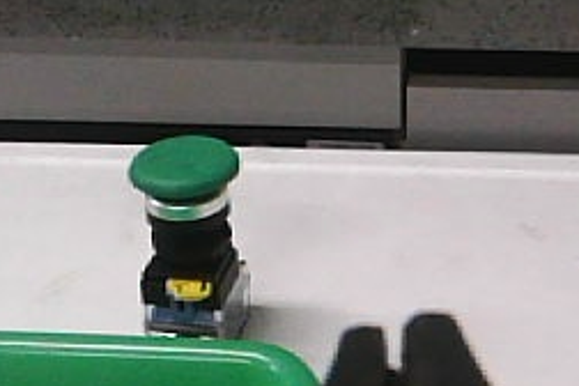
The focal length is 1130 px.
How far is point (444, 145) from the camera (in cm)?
56.8
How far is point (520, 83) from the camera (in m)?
0.550
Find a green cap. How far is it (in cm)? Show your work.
Pixel: (189, 168)
Edges: (129, 168), (237, 168)
Apparent size = 237 - 129 = 108 px
Real size ~ 3.7 cm
Distance from the camera = focal length * real size / apparent size = 1130 * 3.7 / 108 = 38.7 cm
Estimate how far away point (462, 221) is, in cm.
50.0
